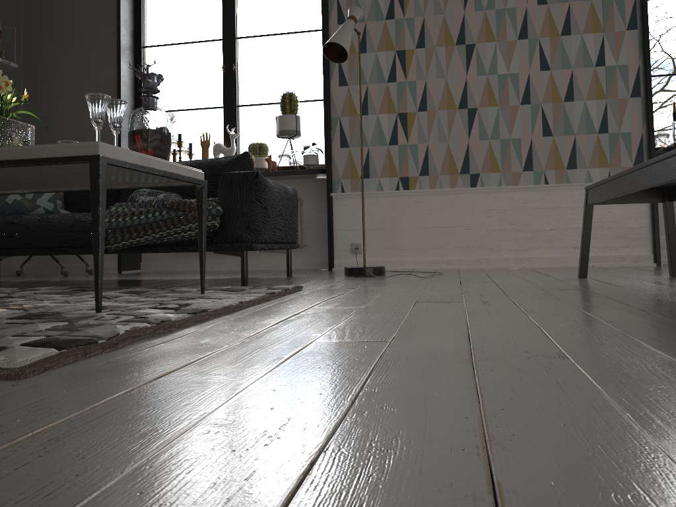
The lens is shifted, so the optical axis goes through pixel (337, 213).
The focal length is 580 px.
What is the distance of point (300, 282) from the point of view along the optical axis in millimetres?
3150

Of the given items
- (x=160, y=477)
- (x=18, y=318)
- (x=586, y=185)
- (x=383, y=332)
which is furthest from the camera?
(x=586, y=185)

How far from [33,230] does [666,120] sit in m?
36.1

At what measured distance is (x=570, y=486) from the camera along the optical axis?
463 millimetres

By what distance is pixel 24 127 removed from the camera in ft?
7.20

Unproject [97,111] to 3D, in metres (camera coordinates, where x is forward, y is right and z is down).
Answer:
(2.01, -0.83, -0.35)

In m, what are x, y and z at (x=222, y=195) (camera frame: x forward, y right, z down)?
(3.00, -0.59, -0.09)

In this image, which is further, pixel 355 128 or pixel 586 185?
pixel 355 128

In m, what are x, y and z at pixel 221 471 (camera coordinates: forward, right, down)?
(0.51, -0.10, 0.23)

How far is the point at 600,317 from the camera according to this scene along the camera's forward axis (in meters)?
1.45

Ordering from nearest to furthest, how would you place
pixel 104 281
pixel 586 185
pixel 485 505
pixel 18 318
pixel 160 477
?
pixel 485 505
pixel 160 477
pixel 18 318
pixel 104 281
pixel 586 185

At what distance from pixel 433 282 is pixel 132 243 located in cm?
150

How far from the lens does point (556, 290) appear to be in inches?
90.4

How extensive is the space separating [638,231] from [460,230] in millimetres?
1224

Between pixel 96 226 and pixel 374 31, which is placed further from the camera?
pixel 374 31

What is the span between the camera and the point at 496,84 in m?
4.34

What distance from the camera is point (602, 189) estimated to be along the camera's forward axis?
102 inches

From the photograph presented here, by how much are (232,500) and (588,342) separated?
0.85m

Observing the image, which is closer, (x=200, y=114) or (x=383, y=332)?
(x=383, y=332)

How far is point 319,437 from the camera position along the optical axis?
1.97 ft

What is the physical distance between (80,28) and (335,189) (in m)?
2.67

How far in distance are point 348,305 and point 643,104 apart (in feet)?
10.7

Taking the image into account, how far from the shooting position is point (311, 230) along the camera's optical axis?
15.9 ft
